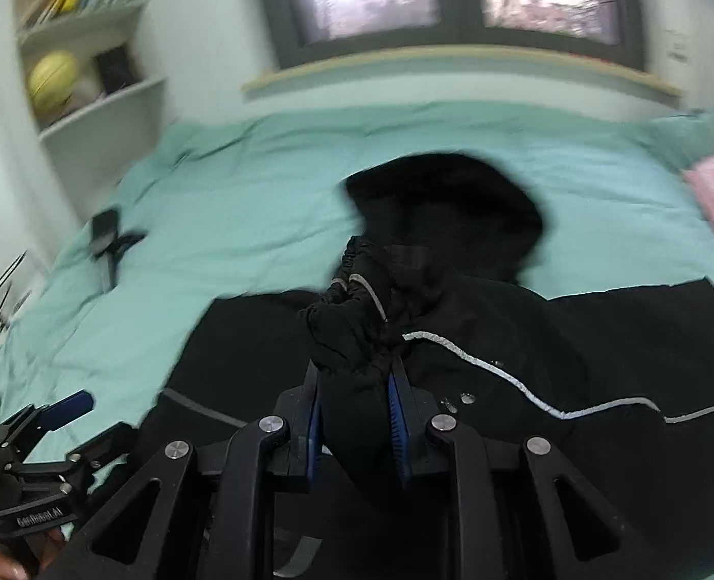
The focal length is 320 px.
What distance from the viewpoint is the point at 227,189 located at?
696mm

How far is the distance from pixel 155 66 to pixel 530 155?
130.4 centimetres

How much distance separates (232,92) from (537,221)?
1.003m

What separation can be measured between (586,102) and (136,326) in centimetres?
114.6

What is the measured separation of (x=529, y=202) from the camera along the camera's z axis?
1.106ft

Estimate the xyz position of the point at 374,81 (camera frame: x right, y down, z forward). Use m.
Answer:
(0.051, -0.578, 0.736)

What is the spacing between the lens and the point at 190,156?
2.943 ft

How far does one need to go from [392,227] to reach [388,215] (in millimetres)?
20

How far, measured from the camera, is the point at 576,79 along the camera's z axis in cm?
54.3

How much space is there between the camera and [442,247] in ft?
1.287

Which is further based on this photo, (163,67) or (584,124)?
(163,67)

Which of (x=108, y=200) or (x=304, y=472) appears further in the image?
(x=108, y=200)

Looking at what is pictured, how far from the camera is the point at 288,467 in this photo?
6.6 centimetres

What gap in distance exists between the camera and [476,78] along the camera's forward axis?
65.2cm

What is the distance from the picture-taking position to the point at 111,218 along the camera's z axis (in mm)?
570

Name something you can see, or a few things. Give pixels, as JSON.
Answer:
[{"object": "white shelf", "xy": [89, 86]}]

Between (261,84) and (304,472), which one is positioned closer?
(304,472)

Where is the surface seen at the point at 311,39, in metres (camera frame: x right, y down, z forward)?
(-0.148, -0.826, 0.788)
